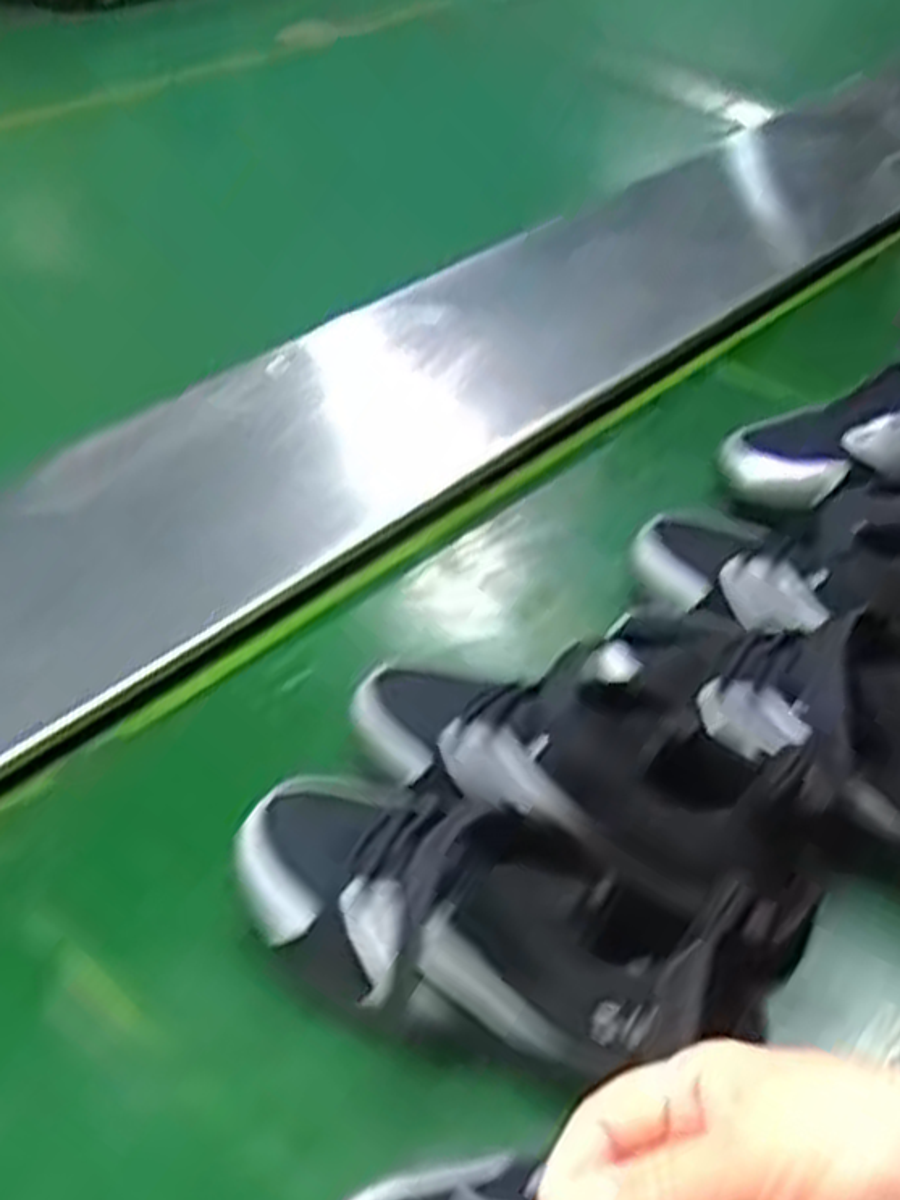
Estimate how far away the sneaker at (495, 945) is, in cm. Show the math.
Edges: (234, 859), (756, 993)
True size parallel to the image plane ≈ 23.6 cm
Size in pixels = √((756 − 234)² + (993 − 859)²) = 539 px
Focal length ≈ 1250 px
Depth = focal length × true size ÷ size in pixels = 1250 × 23.6 ÷ 539 = 54.7 cm
